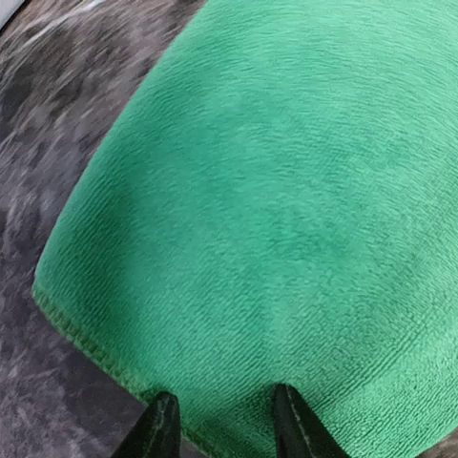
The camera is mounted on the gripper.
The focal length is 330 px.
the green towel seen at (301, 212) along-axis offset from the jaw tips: 2.6 centimetres
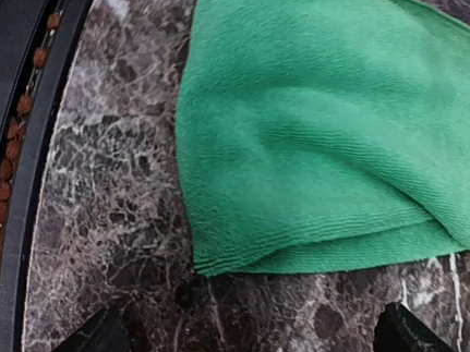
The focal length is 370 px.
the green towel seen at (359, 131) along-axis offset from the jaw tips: 8.3 centimetres
